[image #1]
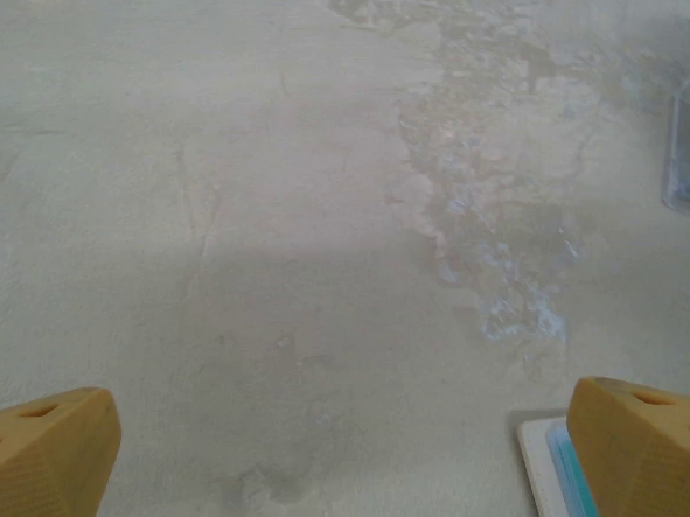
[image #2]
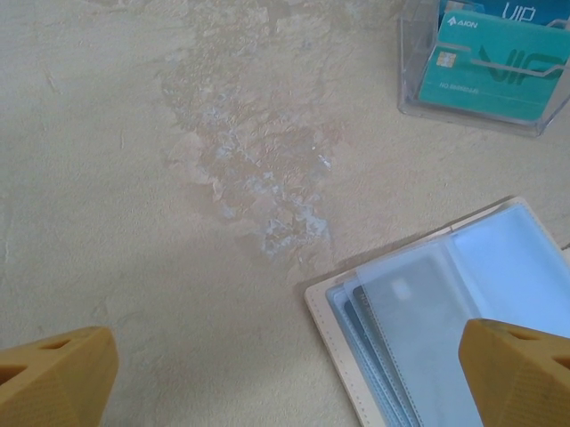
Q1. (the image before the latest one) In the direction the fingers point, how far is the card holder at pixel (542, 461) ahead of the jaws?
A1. 58 millimeters more.

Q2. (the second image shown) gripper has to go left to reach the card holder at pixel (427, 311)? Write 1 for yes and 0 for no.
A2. 0

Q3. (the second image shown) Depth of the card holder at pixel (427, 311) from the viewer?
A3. 185 millimeters, roughly.

